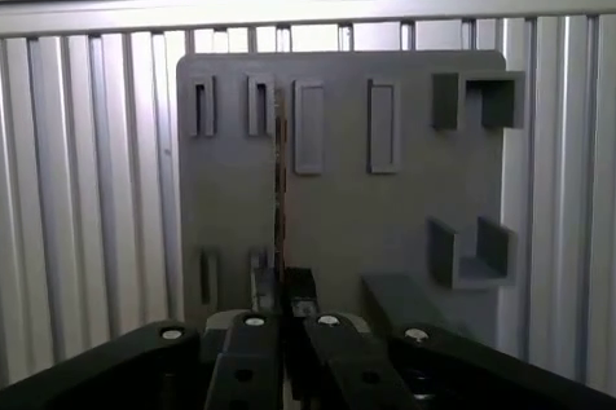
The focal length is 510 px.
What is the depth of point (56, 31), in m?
0.322
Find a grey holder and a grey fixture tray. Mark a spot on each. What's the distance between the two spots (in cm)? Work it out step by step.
Grey holder: pixel (458, 269), depth ≈ 29.6 cm
Grey fixture tray: pixel (395, 146), depth ≈ 31.5 cm
Offset in the image plane ≈ 7.8 cm
Depth offset = 31.5 - 29.6 = 1.9 cm
Total distance = √(offset in the image plane² + depth offset²) = √(7.8² + 1.9²) = 8.0 cm
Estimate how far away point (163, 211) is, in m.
0.336
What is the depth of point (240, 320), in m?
0.125
